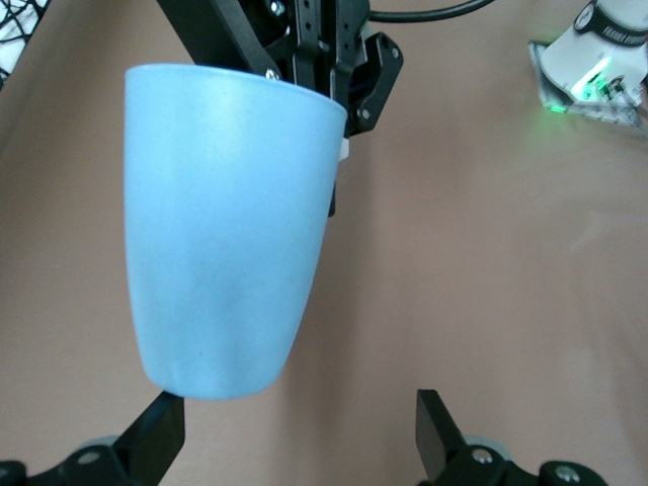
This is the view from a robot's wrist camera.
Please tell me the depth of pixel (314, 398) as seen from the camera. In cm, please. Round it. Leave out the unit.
48

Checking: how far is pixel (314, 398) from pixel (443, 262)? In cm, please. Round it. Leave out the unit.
27

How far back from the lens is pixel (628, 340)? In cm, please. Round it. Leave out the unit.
58

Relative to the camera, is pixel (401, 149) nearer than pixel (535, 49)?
yes

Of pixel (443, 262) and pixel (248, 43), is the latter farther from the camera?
no

